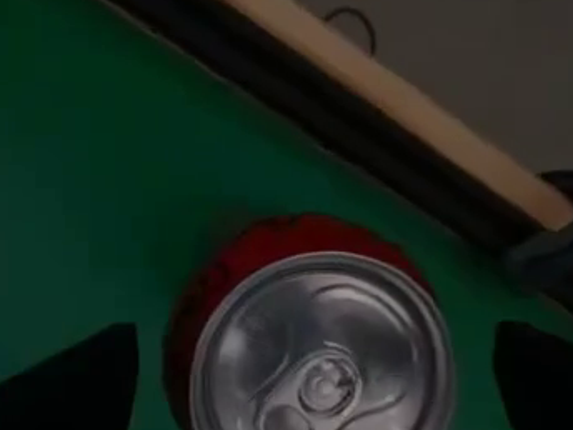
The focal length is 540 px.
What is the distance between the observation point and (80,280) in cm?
22.5

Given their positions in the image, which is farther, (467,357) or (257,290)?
(467,357)

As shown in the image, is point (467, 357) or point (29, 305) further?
point (467, 357)

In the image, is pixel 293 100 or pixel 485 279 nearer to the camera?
pixel 293 100

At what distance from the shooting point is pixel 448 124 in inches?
9.93

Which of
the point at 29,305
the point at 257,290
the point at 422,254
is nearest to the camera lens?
the point at 257,290

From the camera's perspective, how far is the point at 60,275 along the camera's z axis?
0.22 metres

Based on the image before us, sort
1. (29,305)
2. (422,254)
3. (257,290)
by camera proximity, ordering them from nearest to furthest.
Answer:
(257,290) → (29,305) → (422,254)

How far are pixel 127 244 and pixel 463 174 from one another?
0.15 metres

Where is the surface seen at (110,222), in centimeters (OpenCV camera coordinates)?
(-7.5, 0.3, 22.8)

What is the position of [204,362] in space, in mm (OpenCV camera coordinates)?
(-16, 29, 106)

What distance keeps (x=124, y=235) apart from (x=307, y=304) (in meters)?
0.14

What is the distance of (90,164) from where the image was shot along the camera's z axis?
0.743 feet

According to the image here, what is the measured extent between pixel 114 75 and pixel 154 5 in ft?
0.11

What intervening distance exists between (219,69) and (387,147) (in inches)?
3.06

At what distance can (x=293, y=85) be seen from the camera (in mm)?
226

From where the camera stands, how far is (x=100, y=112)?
227mm

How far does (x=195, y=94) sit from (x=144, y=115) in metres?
0.02

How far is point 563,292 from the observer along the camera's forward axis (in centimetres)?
25.2

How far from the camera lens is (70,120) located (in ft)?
0.74

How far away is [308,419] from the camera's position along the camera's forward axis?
0.373 ft

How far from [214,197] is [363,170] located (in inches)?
2.62

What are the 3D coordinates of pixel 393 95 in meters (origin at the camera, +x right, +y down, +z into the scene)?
(0.046, -0.051, 0.243)
